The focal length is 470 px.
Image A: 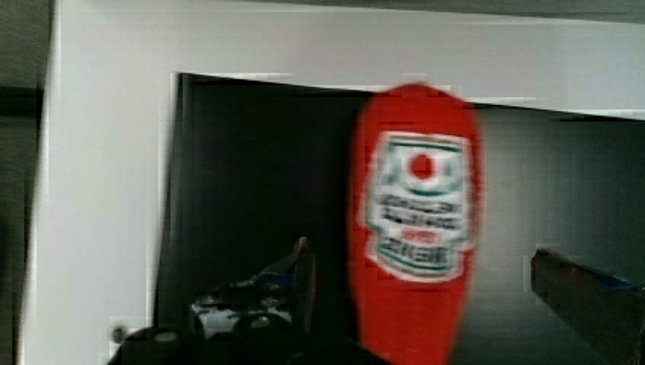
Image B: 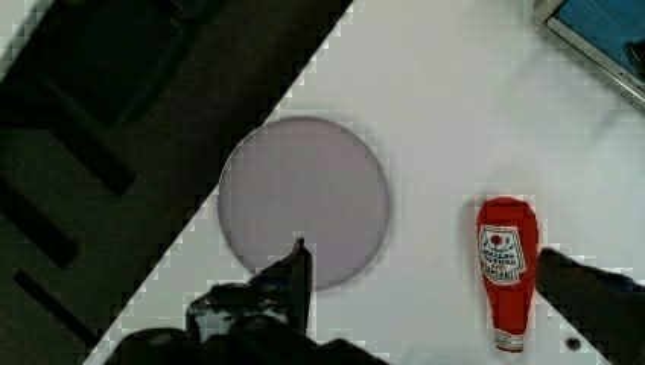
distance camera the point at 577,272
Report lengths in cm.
14.5 centimetres

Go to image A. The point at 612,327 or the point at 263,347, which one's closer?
the point at 263,347

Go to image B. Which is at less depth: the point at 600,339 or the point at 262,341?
the point at 262,341

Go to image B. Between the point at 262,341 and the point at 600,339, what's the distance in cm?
9.8 centimetres

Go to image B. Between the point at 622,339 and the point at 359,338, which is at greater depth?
the point at 359,338

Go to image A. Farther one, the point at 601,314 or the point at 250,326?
the point at 601,314

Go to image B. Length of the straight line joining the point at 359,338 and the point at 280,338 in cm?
44.0 centimetres

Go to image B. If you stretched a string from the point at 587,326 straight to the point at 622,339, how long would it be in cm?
1.6 centimetres

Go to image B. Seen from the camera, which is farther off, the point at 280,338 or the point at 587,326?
the point at 587,326

